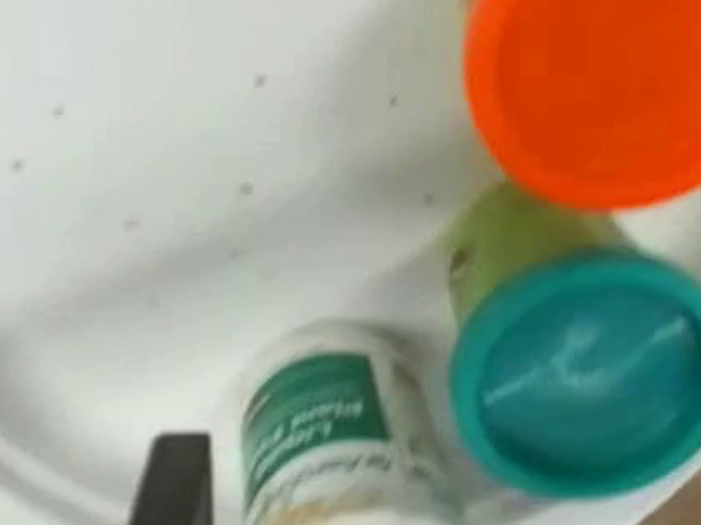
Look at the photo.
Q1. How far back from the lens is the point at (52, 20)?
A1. The camera is 9.2 in from the point at (52, 20).

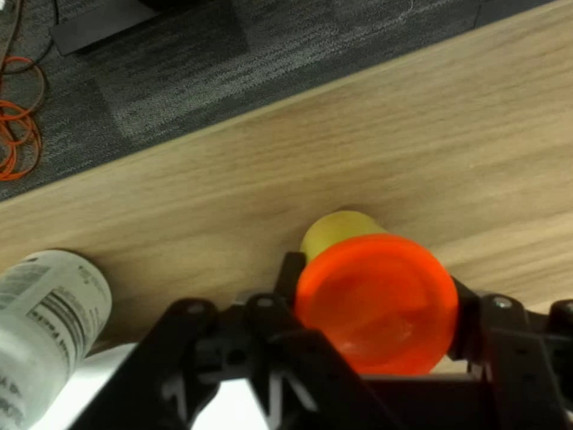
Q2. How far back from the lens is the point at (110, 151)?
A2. The camera is 48.7 in from the point at (110, 151).

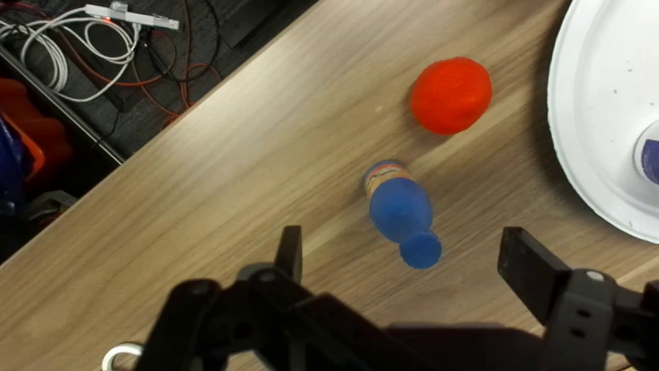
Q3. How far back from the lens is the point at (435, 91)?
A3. The camera is 8.1 in from the point at (435, 91).

